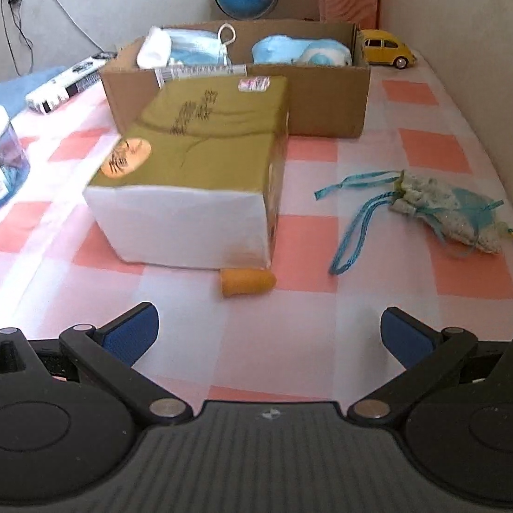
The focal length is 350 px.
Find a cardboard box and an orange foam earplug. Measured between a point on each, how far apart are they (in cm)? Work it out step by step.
Cardboard box: pixel (320, 104), depth ~ 25.2 cm
Orange foam earplug: pixel (247, 281), depth ~ 17.2 cm
Difference across the image ~ 13.1 cm
Depth difference = 25.2 - 17.2 = 8.0 cm
Straight-line distance = sqrt(difference across the image**2 + depth difference**2) = sqrt(13.1**2 + 8.0**2) = 15.3 cm
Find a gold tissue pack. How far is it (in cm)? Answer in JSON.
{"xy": [199, 169], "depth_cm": 15.8}
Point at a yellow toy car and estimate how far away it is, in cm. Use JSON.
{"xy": [387, 48], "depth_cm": 37.7}
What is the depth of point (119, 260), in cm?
19.9
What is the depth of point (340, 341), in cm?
15.7
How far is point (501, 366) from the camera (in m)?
0.062
